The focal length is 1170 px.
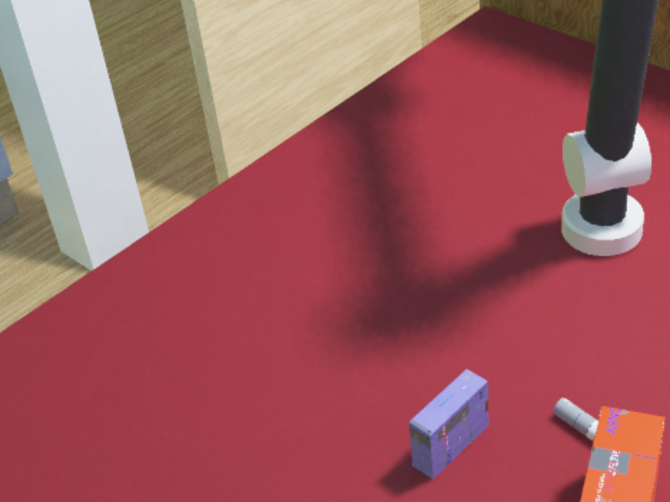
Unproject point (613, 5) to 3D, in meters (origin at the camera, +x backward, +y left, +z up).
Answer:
(-1.228, -0.298, 0.264)

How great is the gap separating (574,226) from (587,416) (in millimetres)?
305

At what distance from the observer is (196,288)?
59.30 inches

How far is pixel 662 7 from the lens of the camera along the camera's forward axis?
1.728 meters

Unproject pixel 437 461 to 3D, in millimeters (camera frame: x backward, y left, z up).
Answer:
(-1226, -108, -221)

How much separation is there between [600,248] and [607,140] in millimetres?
158

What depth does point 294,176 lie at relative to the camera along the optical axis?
1.666 meters

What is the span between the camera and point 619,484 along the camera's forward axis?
42.82 inches

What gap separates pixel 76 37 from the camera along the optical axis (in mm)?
2514

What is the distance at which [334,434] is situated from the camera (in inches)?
51.16

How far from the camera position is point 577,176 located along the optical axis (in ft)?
4.666

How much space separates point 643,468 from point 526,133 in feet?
2.310

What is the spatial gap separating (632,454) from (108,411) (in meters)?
0.599

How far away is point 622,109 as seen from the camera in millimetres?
1329
